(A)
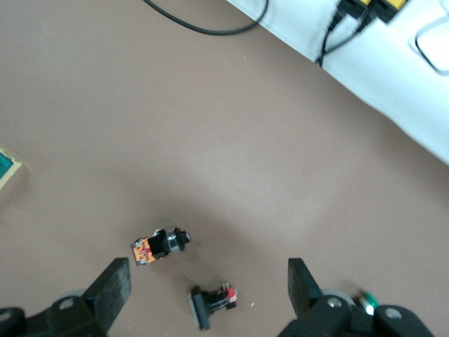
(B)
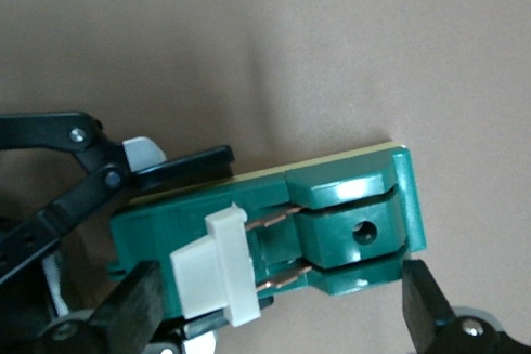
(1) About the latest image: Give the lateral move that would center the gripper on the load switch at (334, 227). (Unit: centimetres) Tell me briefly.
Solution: 1.9 centimeters right, roughly.
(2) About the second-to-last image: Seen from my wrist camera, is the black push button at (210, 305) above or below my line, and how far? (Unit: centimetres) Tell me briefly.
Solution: Estimate: 15.2 centimeters down.
